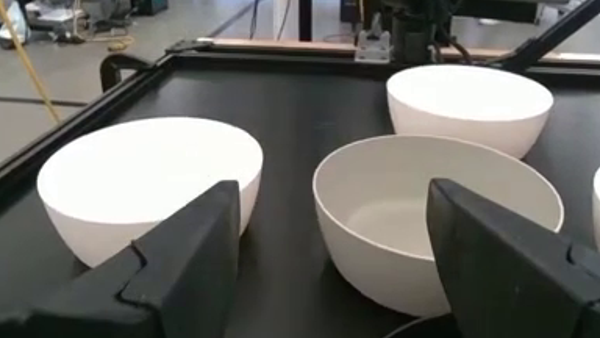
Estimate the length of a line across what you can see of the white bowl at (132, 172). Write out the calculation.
Real size ~ 14.7 cm
Edges: (47, 209), (261, 159)
Size in the image = sqrt((261 - 47)**2 + (209 - 159)**2) = 220 px
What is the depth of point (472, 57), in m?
0.749
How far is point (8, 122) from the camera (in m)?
2.670
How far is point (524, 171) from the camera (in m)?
0.352
